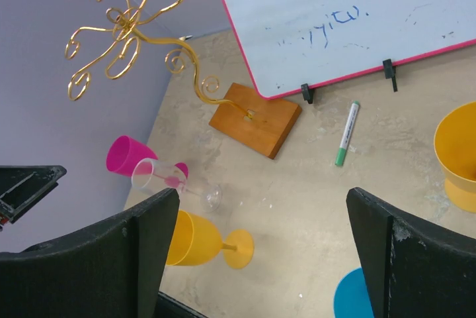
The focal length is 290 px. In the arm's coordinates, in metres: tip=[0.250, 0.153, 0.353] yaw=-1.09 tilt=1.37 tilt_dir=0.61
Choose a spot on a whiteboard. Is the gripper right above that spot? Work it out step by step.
Whiteboard: pixel (369, 40)
Spot straight below the gripper: (394, 259)
Error right in the picture ≈ 0.037 m (measured parallel to the ground, though from here the point appears left of the landing spot)
Error up in the picture ≈ 0.335 m
Picture right, in the arm's axes = (cos(yaw), sin(yaw)) = (cos(-1.09), sin(-1.09)) = (0.462, -0.887)
Picture up, in the arm's axes = (-sin(yaw), cos(yaw)) = (0.887, 0.462)
Move = error right * picture right + error up * picture up = 0.037 * (0.462, -0.887) + 0.335 * (0.887, 0.462) = (0.314, 0.122) m
New position = tip + move = (0.250, 0.153) + (0.314, 0.122) = (0.564, 0.275) m
Length of the move = sqrt(0.314^2 + 0.122^2) = 0.337 m
Lined up (within 0.02 m)? 0.337 >= 0.02, so no
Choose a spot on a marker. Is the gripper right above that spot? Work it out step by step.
Marker: pixel (346, 132)
Spot straight below the gripper: (394, 259)
Error right in the picture ≈ -0.040 m
Error up in the picture ≈ 0.216 m
Picture right, in the arm's axes = (cos(yaw), sin(yaw)) = (cos(-1.09), sin(-1.09)) = (0.462, -0.887)
Picture up, in the arm's axes = (-sin(yaw), cos(yaw)) = (0.887, 0.462)
Move = error right * picture right + error up * picture up = -0.040 * (0.462, -0.887) + 0.216 * (0.887, 0.462) = (0.173, 0.135) m
New position = tip + move = (0.250, 0.153) + (0.173, 0.135) = (0.423, 0.288) m
Length of the move = sqrt(0.173^2 + 0.135^2) = 0.219 m
Lined up (within 0.02 m)? 0.219 >= 0.02, so no
